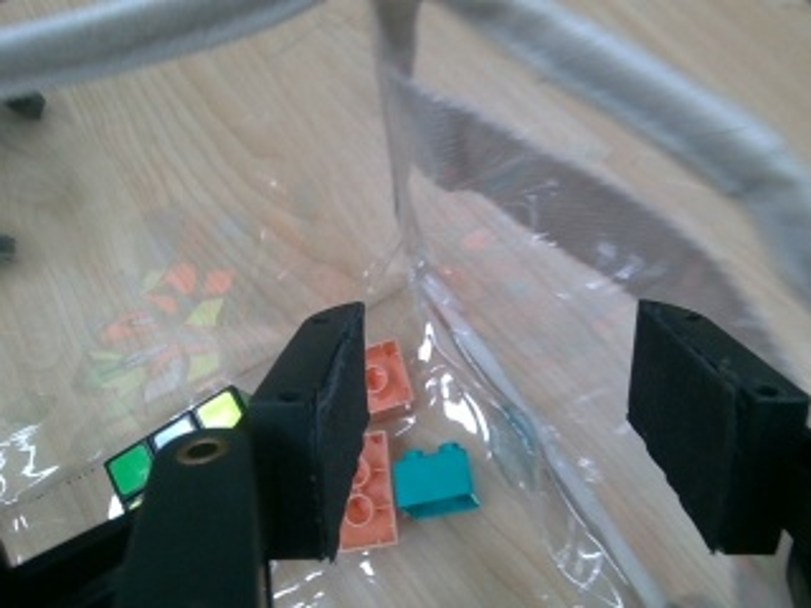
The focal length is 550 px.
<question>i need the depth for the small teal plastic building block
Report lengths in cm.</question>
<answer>22.6 centimetres</answer>
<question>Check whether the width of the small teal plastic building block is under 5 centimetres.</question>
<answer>Yes</answer>
